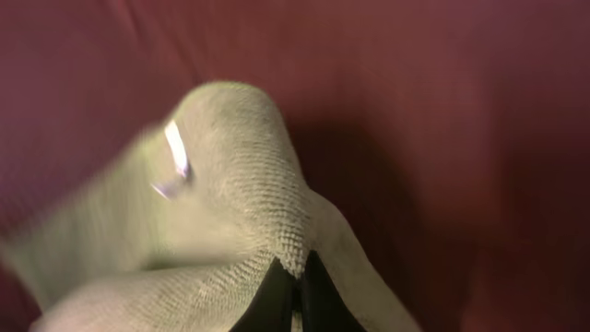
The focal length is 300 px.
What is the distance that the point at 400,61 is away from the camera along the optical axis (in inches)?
7.85

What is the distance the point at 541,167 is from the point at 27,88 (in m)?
0.359

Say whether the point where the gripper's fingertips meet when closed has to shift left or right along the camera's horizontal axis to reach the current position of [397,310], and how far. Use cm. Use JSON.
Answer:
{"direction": "right", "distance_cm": 5.8}

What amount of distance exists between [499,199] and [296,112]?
134 mm

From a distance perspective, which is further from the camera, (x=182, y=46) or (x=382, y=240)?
(x=182, y=46)

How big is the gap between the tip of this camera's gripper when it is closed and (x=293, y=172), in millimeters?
44

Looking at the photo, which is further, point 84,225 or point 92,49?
point 92,49

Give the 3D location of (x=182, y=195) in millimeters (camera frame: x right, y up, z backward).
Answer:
(-68, -19, -187)

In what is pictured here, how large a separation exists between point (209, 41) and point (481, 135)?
19.5 cm

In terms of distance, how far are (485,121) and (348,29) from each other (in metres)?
0.108

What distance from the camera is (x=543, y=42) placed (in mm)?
192

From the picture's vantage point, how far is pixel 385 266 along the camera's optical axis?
0.174 m

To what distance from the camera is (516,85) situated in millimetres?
188

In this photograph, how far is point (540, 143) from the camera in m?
0.180

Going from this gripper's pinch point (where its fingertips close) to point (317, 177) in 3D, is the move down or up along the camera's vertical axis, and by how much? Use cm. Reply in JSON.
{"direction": "up", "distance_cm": 2.7}

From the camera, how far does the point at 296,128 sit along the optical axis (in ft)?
0.647

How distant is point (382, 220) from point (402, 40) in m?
0.122

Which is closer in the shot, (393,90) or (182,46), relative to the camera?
(393,90)

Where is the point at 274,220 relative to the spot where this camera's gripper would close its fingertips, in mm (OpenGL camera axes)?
(-6, 14, -15)

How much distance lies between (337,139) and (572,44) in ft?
0.530

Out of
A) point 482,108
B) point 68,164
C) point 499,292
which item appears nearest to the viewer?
point 499,292

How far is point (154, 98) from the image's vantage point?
213mm

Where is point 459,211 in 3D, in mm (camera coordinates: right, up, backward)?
(99, -28, -176)

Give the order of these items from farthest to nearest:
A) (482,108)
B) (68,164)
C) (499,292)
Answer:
(68,164)
(482,108)
(499,292)

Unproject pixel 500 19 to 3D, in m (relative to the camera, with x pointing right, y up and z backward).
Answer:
(0.139, 0.097, -0.198)

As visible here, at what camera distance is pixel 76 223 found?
0.198m

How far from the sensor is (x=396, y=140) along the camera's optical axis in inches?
7.43
